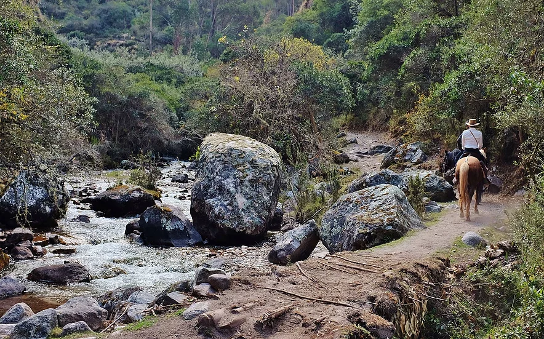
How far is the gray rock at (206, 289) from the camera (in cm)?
592.2
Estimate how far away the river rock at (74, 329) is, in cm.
553.5
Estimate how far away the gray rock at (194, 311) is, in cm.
518.8
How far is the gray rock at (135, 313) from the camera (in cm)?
585.2
